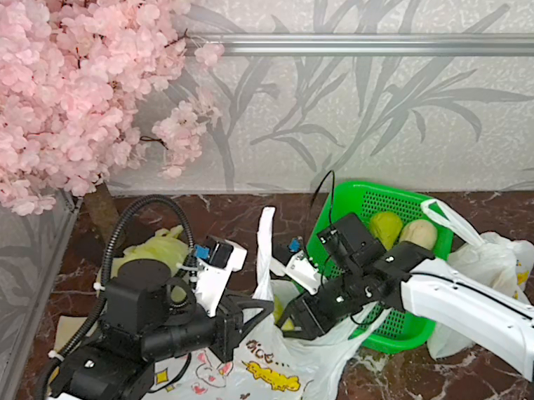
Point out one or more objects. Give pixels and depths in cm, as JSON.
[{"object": "pink cherry blossom tree", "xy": [37, 58], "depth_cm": 64.6}]
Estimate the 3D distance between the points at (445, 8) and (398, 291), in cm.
59.3
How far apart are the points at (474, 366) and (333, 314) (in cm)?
36.7
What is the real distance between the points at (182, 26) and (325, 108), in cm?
33.1
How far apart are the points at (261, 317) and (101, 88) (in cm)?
41.2
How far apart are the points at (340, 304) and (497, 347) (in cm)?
24.6
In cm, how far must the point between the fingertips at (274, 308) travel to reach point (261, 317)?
2.4
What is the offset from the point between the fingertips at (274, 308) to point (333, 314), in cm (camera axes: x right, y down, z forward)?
8.4, 1.6, 5.0
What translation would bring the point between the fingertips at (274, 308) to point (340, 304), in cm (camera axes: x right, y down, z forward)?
9.3, -0.1, 3.6
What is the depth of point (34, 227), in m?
1.129
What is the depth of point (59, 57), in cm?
74.1
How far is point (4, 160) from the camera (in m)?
0.723
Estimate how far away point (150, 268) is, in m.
0.572
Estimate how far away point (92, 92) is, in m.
0.752
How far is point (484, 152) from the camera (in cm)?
119.7
